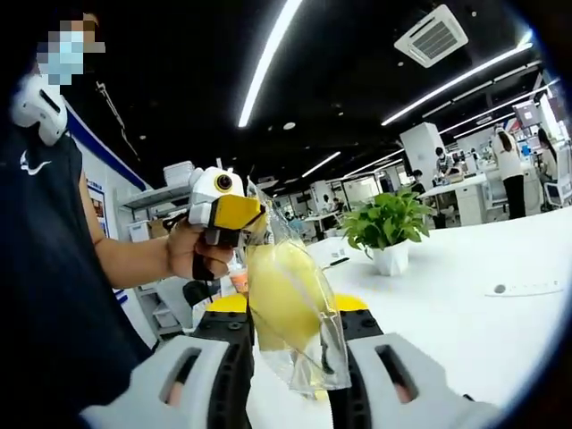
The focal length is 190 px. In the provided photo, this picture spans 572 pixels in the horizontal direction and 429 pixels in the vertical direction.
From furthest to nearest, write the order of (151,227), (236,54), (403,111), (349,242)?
(403,111) > (151,227) > (236,54) > (349,242)

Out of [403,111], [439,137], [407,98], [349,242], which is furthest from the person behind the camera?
[439,137]

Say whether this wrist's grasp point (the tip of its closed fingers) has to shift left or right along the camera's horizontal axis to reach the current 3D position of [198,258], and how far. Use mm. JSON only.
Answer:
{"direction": "left", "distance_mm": 134}

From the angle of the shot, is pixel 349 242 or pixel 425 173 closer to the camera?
pixel 349 242

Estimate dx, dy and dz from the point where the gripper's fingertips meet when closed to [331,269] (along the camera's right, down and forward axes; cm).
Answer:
(22.2, 25.8, 83.0)

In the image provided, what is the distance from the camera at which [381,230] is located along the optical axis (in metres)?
0.605

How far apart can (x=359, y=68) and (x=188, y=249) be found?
9.835 feet

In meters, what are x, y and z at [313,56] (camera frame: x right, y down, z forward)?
(0.319, -1.909, 1.740)

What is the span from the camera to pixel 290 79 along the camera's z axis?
7.094 ft

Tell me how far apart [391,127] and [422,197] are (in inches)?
109.29

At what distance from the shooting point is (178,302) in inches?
42.22

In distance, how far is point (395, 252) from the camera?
23.20 inches

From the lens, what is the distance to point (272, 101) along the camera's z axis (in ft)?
8.484

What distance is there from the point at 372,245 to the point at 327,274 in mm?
329

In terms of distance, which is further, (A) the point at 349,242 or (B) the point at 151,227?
(B) the point at 151,227

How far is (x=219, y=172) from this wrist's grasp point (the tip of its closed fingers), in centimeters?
19.2

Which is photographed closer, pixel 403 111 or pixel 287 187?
pixel 403 111

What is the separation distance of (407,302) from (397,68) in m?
3.199

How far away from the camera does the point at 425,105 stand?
10.406ft

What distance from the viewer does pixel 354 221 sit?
672 millimetres

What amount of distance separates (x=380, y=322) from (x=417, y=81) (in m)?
3.866

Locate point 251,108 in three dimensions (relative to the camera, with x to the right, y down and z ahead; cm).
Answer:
(-50.7, -144.6, 235.3)

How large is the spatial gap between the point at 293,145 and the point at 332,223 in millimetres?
2783

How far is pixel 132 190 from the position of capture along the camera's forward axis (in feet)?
7.527

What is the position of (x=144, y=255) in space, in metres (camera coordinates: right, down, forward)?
(-0.232, 0.072, 0.235)

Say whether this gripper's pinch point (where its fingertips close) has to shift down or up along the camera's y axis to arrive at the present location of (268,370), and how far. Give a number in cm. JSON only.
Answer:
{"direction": "down", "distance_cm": 32.7}

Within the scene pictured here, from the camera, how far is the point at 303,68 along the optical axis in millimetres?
1950
